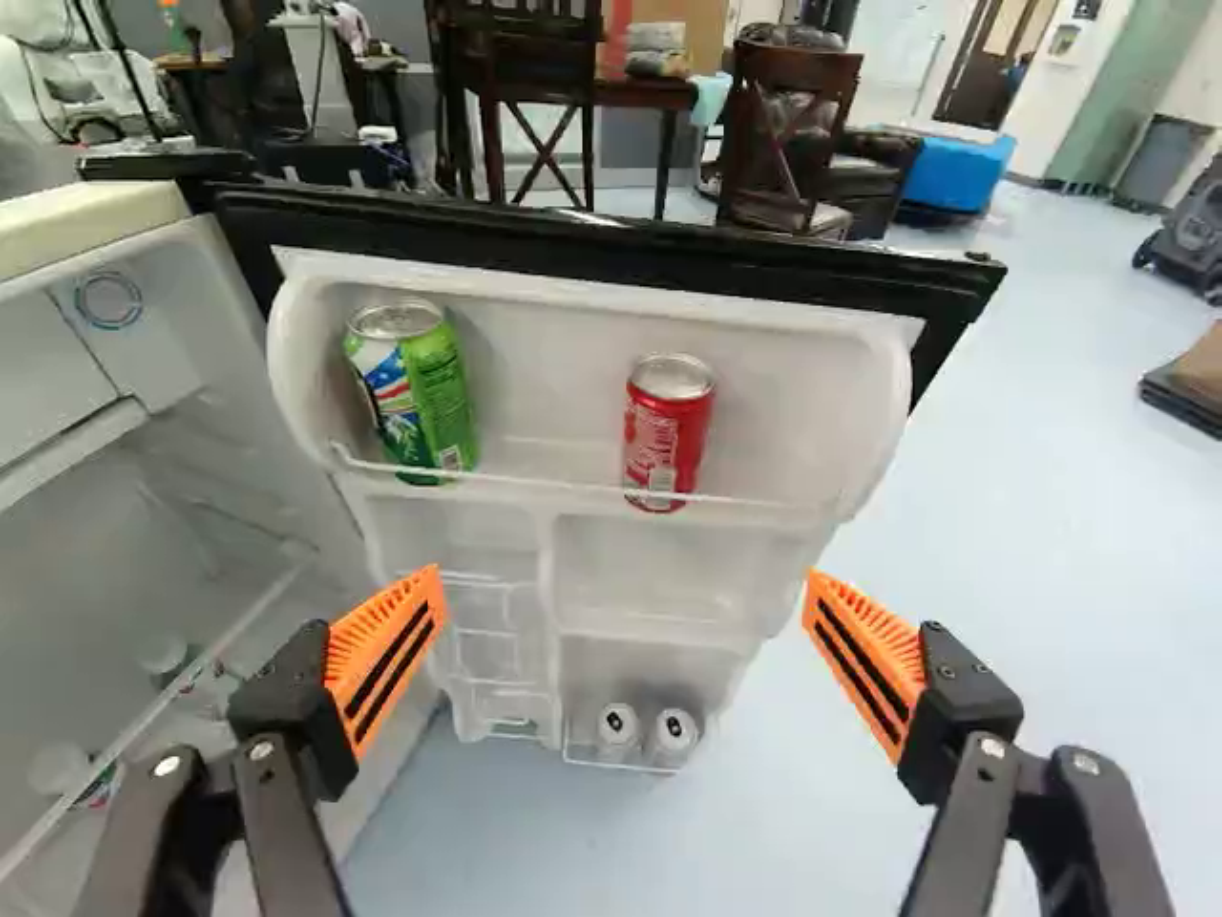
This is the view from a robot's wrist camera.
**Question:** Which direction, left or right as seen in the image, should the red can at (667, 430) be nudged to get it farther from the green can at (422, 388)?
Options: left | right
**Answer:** right

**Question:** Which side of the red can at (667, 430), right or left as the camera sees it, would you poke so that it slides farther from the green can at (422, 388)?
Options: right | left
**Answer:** left

